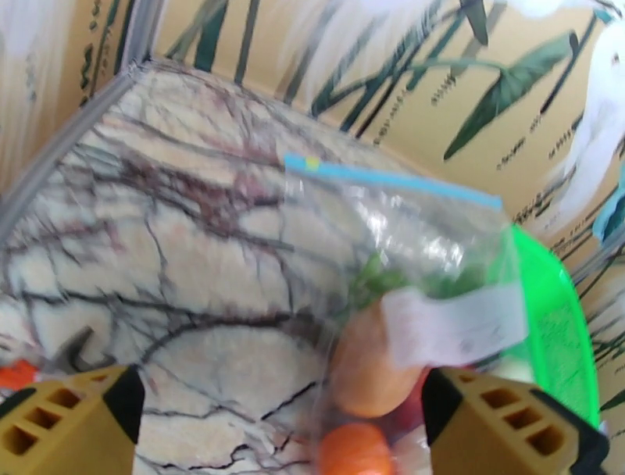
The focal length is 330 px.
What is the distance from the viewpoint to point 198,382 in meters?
0.197

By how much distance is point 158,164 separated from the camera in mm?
308

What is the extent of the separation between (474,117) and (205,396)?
49.5 centimetres

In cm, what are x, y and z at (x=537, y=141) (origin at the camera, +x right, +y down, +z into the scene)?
(43.7, -15.9, 42.7)

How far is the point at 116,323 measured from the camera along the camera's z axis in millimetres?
200

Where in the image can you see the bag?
(406, 258)

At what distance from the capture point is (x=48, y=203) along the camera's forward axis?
23.0cm

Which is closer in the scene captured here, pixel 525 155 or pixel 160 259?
pixel 160 259

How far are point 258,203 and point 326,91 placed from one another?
222mm

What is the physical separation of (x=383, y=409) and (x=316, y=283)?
0.414 feet

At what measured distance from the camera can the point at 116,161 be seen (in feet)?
0.951

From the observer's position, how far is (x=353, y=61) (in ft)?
1.287

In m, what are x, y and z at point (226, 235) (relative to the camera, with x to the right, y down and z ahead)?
(-0.055, 0.003, 0.282)

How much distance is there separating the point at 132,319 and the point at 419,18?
450 millimetres

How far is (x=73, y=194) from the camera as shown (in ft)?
0.813

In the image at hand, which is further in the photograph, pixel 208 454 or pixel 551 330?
pixel 551 330

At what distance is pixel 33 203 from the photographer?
0.718 ft
